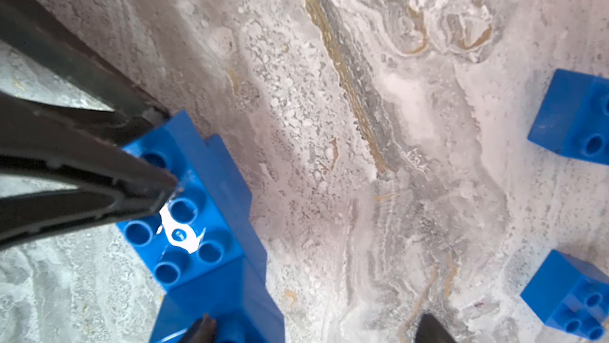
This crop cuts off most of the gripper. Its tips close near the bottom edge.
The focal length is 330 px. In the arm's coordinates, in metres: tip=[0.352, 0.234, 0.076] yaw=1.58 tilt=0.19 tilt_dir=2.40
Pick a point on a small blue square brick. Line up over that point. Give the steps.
Small blue square brick: at (210, 203)
Going straight down, the gripper lands at: (294, 216)
Gap right in the picture ≈ -0.030 m
Gap up in the picture ≈ 0.029 m
Picture right, in the arm's axes = (cos(yaw), sin(yaw)) = (cos(1.58), sin(1.58)) = (-0.009, 1.000)
Picture up, in the arm's axes = (-sin(yaw), cos(yaw)) = (-1.000, -0.009)
Move = gap right × picture right + gap up × picture up = -0.030 × (-0.009, 1.000) + 0.029 × (-1.000, -0.009) = (-0.029, -0.030) m
Target = tip + move = (0.352, 0.234) + (-0.029, -0.030) = (0.323, 0.204) m
Distance to move = √((-0.029)² + (-0.030)²) = 0.042 m
Already lined up (within 0.02 m)? 0.042 ≥ 0.02, so no
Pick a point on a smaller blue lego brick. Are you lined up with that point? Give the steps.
Smaller blue lego brick: at (595, 113)
Going straight down, the gripper lands at: (294, 216)
Gap right in the picture ≈ 0.117 m
Gap up in the picture ≈ 0.049 m
Picture right, in the arm's axes = (cos(yaw), sin(yaw)) = (cos(1.58), sin(1.58)) = (-0.009, 1.000)
Picture up, in the arm's axes = (-sin(yaw), cos(yaw)) = (-1.000, -0.009)
Move = gap right × picture right + gap up × picture up = 0.117 × (-0.009, 1.000) + 0.049 × (-1.000, -0.009) = (-0.050, 0.117) m
Target = tip + move = (0.352, 0.234) + (-0.050, 0.117) = (0.302, 0.351) m
Distance to move = √((-0.050)² + 0.117²) = 0.127 m
Lined up (within 0.02 m)? 0.127 ≥ 0.02, so no
